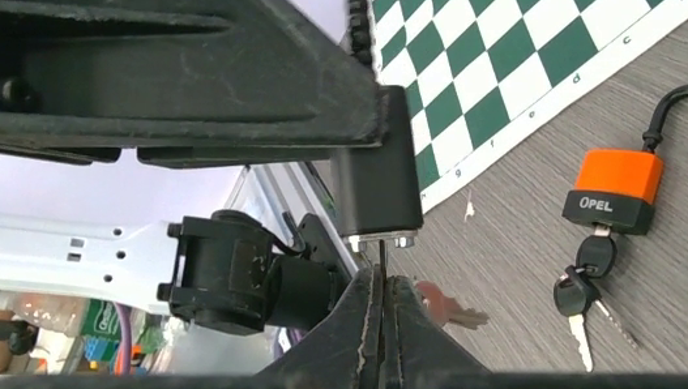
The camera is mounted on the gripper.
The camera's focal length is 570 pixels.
(1) Out of the point at (18, 62) and the point at (670, 22), which one is the farther away?
(1) the point at (670, 22)
(2) the point at (18, 62)
Solution: 1
(2) Taking the point at (500, 11) as the reference, how far behind it is the point at (98, 311) in depth?
(1) 242 cm
(2) 67 cm
(3) 35 cm
(4) 128 cm
Solution: 3
(3) I'm trying to figure out if the point at (59, 266) or the point at (371, 127) is closer to the camera. Which?
(1) the point at (371, 127)
(2) the point at (59, 266)
Solution: 1
(4) Guess how far the point at (137, 101) is from the lens.
(1) 12 cm
(2) 23 cm
Solution: 1
(5) Checking: how far is the point at (98, 311) from the point at (137, 101)?
(1) 75 cm
(2) 154 cm
Solution: 1
(6) Let me check the distance from the point at (59, 266) to the point at (500, 11).
(1) 37 cm
(2) 120 cm
(3) 67 cm
(4) 216 cm
Solution: 1
